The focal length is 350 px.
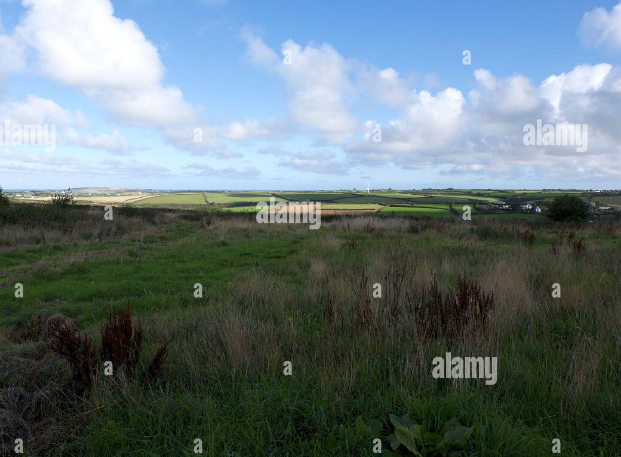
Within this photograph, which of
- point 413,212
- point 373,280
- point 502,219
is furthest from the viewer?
point 413,212

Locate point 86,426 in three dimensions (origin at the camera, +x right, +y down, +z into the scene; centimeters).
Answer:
(-180, 159, 263)

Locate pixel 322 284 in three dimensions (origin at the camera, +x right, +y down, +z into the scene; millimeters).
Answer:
(237, 1177, 7312)

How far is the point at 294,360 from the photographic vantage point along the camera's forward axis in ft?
11.9

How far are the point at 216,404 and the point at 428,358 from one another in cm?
218

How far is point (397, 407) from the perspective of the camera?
9.30 ft

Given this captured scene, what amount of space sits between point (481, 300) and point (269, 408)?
3.34 m

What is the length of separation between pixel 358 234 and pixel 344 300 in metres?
14.2

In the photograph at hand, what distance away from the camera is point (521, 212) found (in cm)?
3528

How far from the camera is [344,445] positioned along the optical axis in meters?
2.43

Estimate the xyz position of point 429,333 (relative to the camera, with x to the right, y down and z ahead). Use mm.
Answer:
(1422, 1273, 4280)

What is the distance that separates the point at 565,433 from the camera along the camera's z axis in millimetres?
2627

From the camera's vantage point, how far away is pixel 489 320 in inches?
178

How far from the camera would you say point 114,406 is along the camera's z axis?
287cm

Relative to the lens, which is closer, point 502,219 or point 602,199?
point 502,219

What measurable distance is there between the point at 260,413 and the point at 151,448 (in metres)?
0.81

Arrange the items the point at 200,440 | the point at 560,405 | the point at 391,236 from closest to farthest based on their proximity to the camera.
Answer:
the point at 200,440, the point at 560,405, the point at 391,236

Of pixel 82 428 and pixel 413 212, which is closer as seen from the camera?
pixel 82 428

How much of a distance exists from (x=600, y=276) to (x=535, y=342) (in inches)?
169

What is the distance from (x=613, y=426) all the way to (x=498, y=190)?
289ft

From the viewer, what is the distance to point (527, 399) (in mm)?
3029

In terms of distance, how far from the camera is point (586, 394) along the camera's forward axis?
116 inches
